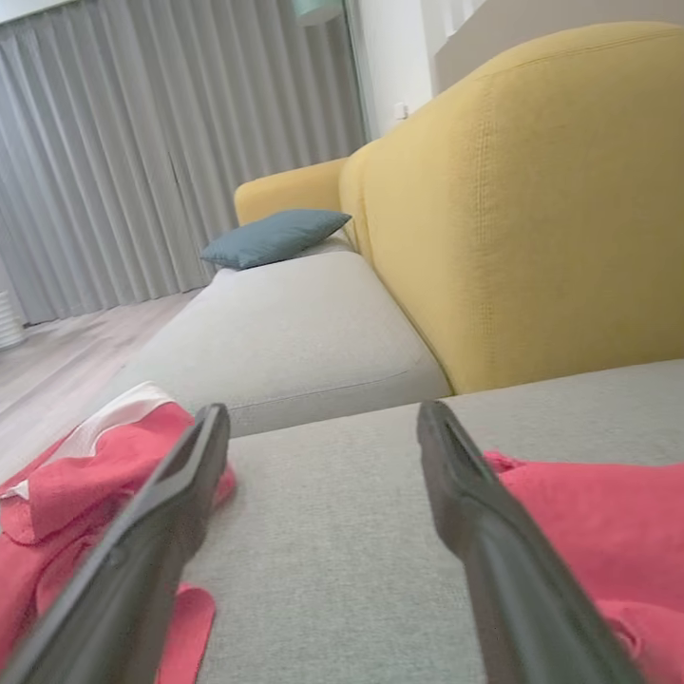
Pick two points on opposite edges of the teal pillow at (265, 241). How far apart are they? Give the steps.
Physical size ≈ 53.3 cm
Edges: (211, 262), (342, 213)
Size in the image = √((342 - 211)² + (262 - 213)²) = 140 px
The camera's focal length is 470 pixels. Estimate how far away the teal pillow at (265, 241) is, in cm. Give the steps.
Depth = focal length · physical size / size in the image = 470 · 53.3 / 140 = 178.9 cm
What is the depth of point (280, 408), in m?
0.615
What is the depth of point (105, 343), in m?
2.658
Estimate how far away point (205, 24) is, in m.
3.122
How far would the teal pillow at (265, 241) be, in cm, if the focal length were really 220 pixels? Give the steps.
Depth = focal length · physical size / size in the image = 220 · 53.3 / 140 = 83.8 cm
